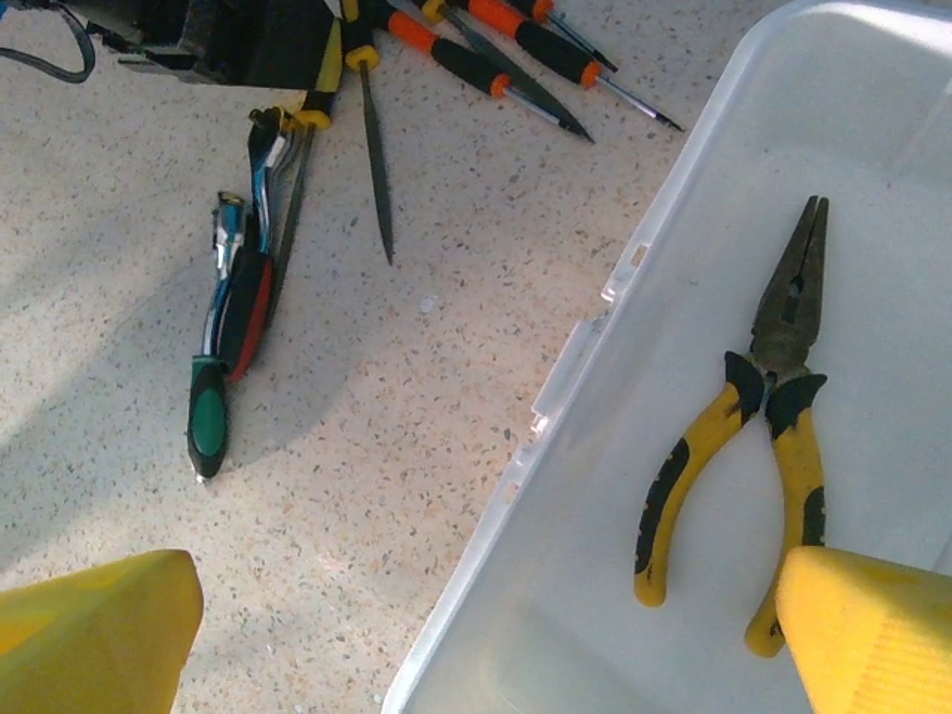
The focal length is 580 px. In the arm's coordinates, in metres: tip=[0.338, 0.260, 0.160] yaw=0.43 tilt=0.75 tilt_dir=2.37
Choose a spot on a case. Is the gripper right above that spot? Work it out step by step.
Case: pixel (893, 223)
Spot straight below the gripper: (605, 530)
Gap right in the picture ≈ 0.111 m
Gap up in the picture ≈ 0.108 m
Picture right, in the arm's axes = (cos(yaw), sin(yaw)) = (cos(0.43), sin(0.43)) = (0.909, 0.417)
Picture up, in the arm's axes = (-sin(yaw), cos(yaw)) = (-0.417, 0.909)
Move = gap right × picture right + gap up × picture up = 0.111 × (0.909, 0.417) + 0.108 × (-0.417, 0.909) = (0.056, 0.144) m
Goal = tip + move = (0.338, 0.260) + (0.056, 0.144) = (0.394, 0.404) m
Distance to move = √(0.056² + 0.144²) = 0.155 m
Lined up (within 0.02 m)? 0.155 ≥ 0.02, so no
